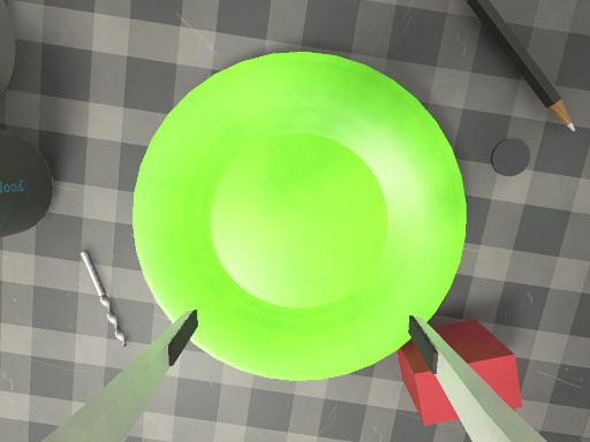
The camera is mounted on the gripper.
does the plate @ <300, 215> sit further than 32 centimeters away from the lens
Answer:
no
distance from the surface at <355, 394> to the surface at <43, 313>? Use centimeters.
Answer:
22 centimeters
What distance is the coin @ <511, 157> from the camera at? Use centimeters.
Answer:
22 centimeters
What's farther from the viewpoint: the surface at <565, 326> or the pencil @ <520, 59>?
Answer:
the surface at <565, 326>
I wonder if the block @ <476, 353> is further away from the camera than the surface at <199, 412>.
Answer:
no
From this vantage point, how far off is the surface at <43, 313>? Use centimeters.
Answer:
25 centimeters
